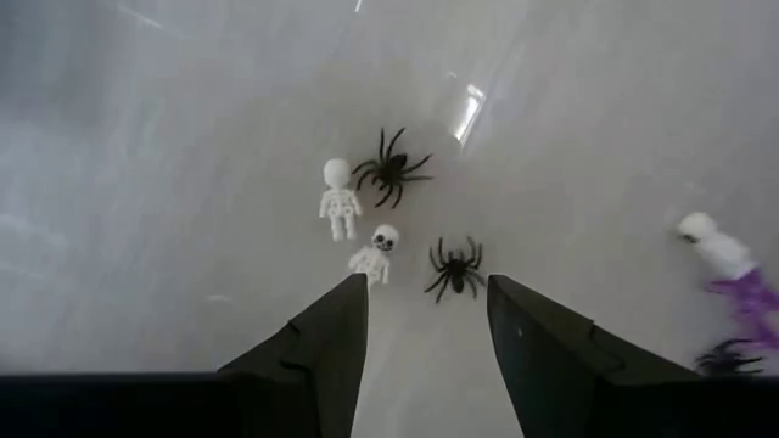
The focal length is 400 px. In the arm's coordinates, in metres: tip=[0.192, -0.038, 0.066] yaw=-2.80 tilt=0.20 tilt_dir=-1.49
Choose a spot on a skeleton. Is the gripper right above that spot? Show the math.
Skeleton: at (338, 206)
Where the gripper would land: (407, 239)
Gap right in the picture ≈ -0.030 m
Gap up in the picture ≈ 0.017 m
Picture right, in the arm's axes = (cos(yaw), sin(yaw)) = (cos(-2.80), sin(-2.80)) = (-0.942, -0.335)
Picture up, in the arm's axes = (-sin(yaw), cos(yaw)) = (0.335, -0.942)
Move = gap right × picture right + gap up × picture up = -0.030 × (-0.942, -0.335) + 0.017 × (0.335, -0.942) = (0.034, -0.006) m
Target = tip + move = (0.192, -0.038) + (0.034, -0.006) = (0.226, -0.044) m
Length of the move = √(0.034² + (-0.006)²) = 0.035 m
Lined up (within 0.02 m)? 0.035 ≥ 0.02, so no
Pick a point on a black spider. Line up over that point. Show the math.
Black spider: at (387, 169)
Where the gripper would land: (407, 239)
Gap right in the picture ≈ -0.009 m
Gap up in the picture ≈ 0.032 m
Picture right, in the arm's axes = (cos(yaw), sin(yaw)) = (cos(-2.80), sin(-2.80)) = (-0.942, -0.335)
Picture up, in the arm's axes = (-sin(yaw), cos(yaw)) = (0.335, -0.942)
Move = gap right × picture right + gap up × picture up = -0.009 × (-0.942, -0.335) + 0.032 × (0.335, -0.942) = (0.019, -0.027) m
Target = tip + move = (0.192, -0.038) + (0.019, -0.027) = (0.211, -0.065) m
Length of the move = √(0.019² + (-0.027)²) = 0.033 m
Lined up to begin with (within 0.02 m)? 0.033 ≥ 0.02, so no
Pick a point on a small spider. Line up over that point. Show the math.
Small spider: at (458, 268)
Where the gripper would land: (407, 239)
Gap right in the picture ≈ 0.024 m
Gap up in the picture ≈ -0.014 m
Picture right, in the arm's axes = (cos(yaw), sin(yaw)) = (cos(-2.80), sin(-2.80)) = (-0.942, -0.335)
Picture up, in the arm's axes = (-sin(yaw), cos(yaw)) = (0.335, -0.942)
Move = gap right × picture right + gap up × picture up = 0.024 × (-0.942, -0.335) + (-0.014) × (0.335, -0.942) = (-0.027, 0.005) m
Target = tip + move = (0.192, -0.038) + (-0.027, 0.005) = (0.165, -0.033) m
Length of the move = √((-0.027)² + 0.005²) = 0.027 m
Lined up to begin with (within 0.02 m)? 0.027 ≥ 0.02, so no
